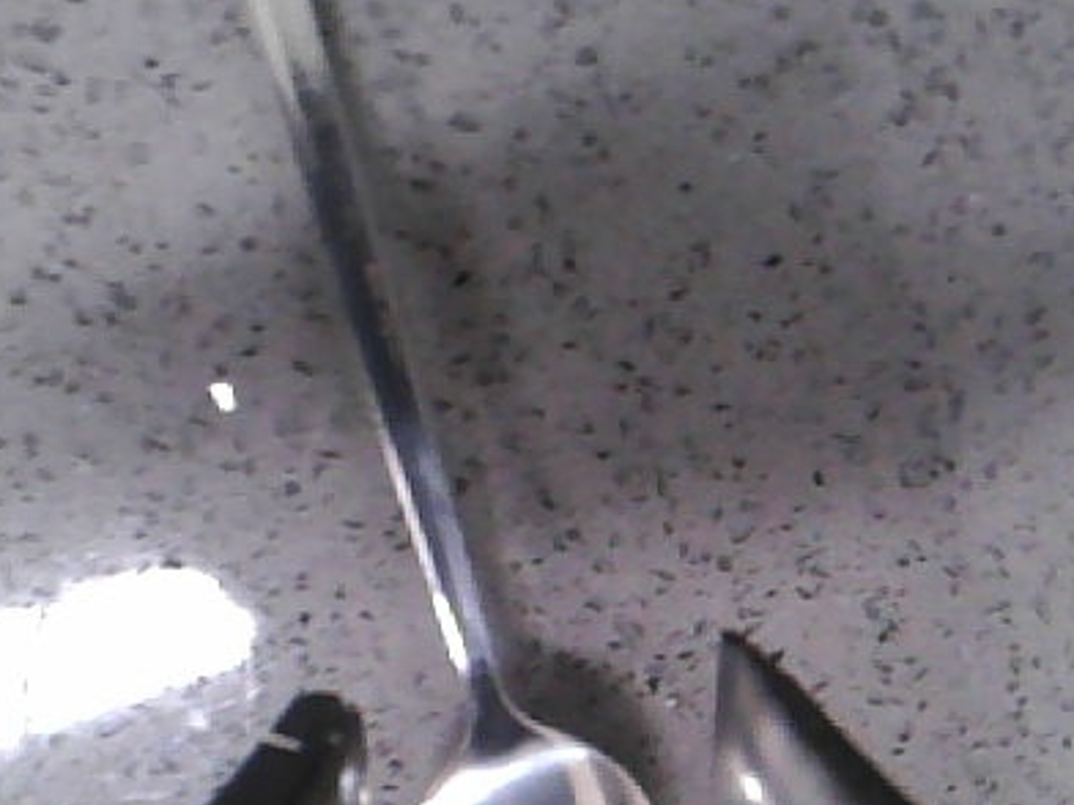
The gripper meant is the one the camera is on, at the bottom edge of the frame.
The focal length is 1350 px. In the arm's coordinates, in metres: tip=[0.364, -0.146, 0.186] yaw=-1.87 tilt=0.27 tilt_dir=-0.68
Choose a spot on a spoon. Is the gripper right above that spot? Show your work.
Spoon: pixel (480, 726)
Going straight down, the gripper lands at: (497, 586)
Offset right in the image ≈ -0.002 m
Offset up in the image ≈ -0.020 m
Image right, in the arm's axes = (cos(yaw), sin(yaw)) = (cos(-1.87), sin(-1.87)) = (-0.295, -0.956)
Image up, in the arm's axes = (-sin(yaw), cos(yaw)) = (0.956, -0.295)
Move = offset right · image right + offset up · image up = -0.002 · (-0.295, -0.956) + (-0.020) · (0.956, -0.295) = (-0.019, 0.008) m
Goal = tip + move = (0.364, -0.146) + (-0.019, 0.008) = (0.345, -0.138) m
Distance to move = √((-0.019)² + 0.008²) = 0.021 m
Lined up (within 0.02 m)? 0.021 ≥ 0.02, so no
